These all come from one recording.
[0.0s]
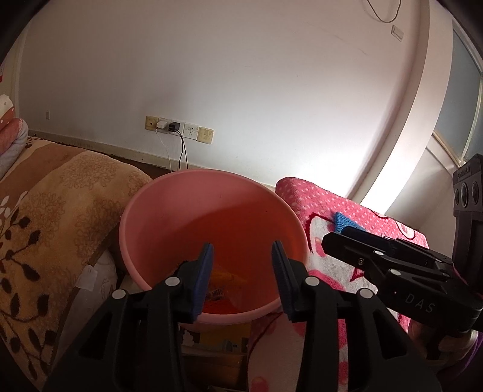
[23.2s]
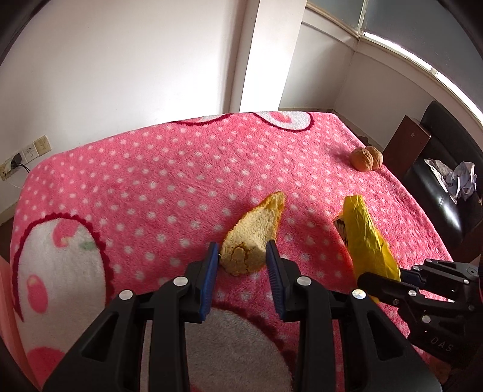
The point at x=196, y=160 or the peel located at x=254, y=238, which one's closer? peel located at x=254, y=238
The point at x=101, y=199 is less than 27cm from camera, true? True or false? True
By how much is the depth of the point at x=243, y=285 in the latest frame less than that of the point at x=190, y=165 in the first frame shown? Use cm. 99.6
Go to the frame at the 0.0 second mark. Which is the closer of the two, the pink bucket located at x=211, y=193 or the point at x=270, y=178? pink bucket located at x=211, y=193
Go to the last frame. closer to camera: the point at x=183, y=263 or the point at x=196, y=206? point at x=183, y=263
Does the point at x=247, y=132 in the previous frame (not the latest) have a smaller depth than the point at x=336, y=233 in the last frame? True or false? False
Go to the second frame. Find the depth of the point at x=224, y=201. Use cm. 15.6
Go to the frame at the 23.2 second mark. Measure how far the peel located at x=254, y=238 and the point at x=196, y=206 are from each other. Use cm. 5.5
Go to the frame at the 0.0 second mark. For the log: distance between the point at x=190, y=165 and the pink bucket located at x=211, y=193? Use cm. 87.9
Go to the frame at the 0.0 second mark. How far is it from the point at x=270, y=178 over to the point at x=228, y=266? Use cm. 84.2
